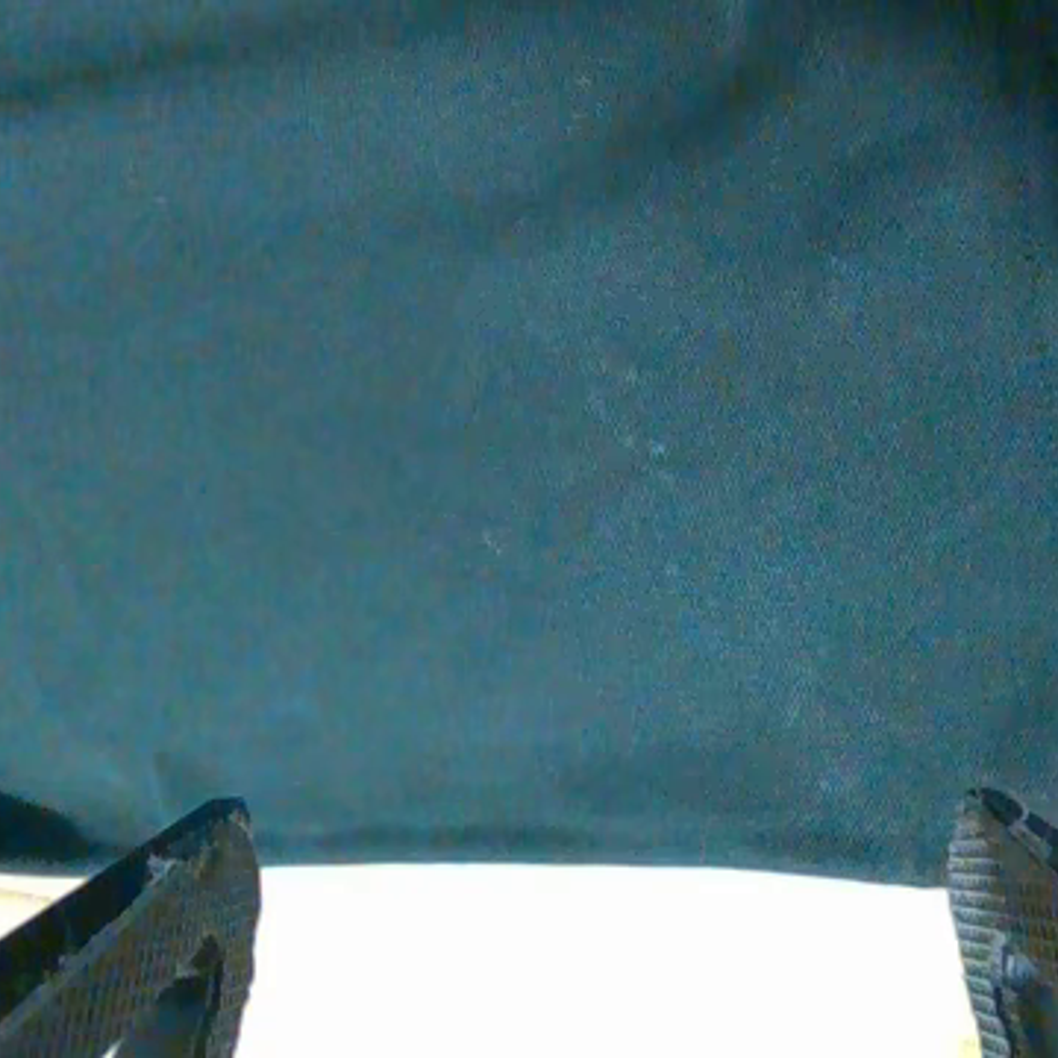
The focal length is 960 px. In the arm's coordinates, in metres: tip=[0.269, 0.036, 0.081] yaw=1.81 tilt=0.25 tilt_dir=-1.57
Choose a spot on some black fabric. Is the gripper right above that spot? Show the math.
Black fabric: at (433, 424)
Going straight down, the gripper lands at: (721, 529)
Error right in the picture ≈ -0.058 m
Error up in the picture ≈ 0.016 m
Picture right, in the arm's axes = (cos(yaw), sin(yaw)) = (cos(1.81), sin(1.81)) = (-0.237, 0.972)
Picture up, in the arm's axes = (-sin(yaw), cos(yaw)) = (-0.972, -0.237)
Move = error right * picture right + error up * picture up = -0.058 * (-0.237, 0.972) + 0.016 * (-0.972, -0.237) = (-0.002, -0.060) m
Target = tip + move = (0.269, 0.036) + (-0.002, -0.060) = (0.267, -0.024) m
Length of the move = sqrt((-0.002)^2 + (-0.060)^2) = 0.060 m
Lined up (within 0.02 m)? 0.060 >= 0.02, so no
